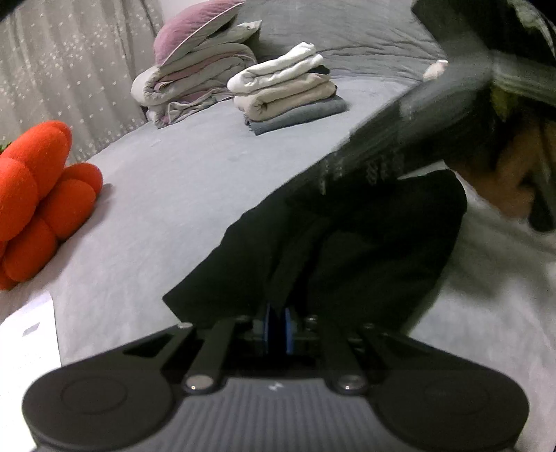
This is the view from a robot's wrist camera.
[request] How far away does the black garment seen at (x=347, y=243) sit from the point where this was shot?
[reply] Approximately 16.7 centimeters.
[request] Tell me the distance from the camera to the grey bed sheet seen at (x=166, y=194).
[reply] 36.5 centimeters or so.
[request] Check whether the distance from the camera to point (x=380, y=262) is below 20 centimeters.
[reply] yes
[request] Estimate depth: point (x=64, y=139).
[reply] 31.9 centimeters from the camera.
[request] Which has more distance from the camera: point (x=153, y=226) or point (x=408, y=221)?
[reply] Point (x=153, y=226) is farther.
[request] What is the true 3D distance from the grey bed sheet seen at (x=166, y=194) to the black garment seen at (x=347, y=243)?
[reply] Close to 30.1 centimeters.
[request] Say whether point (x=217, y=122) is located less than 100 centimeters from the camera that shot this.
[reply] yes
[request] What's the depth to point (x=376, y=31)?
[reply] Its depth is about 54.4 centimeters.
